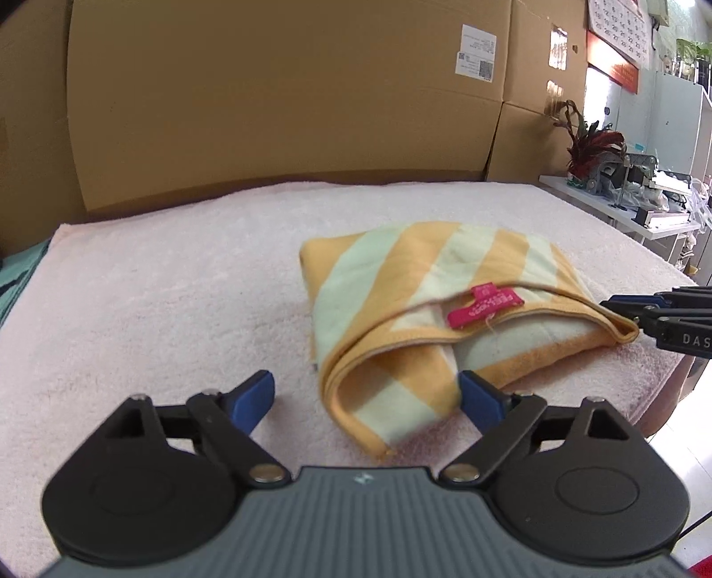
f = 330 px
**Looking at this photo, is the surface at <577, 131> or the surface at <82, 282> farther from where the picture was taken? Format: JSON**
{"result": "surface at <577, 131>"}

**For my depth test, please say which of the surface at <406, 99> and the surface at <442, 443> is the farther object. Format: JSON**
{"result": "surface at <406, 99>"}

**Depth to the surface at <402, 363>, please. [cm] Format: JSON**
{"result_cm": 13.0}

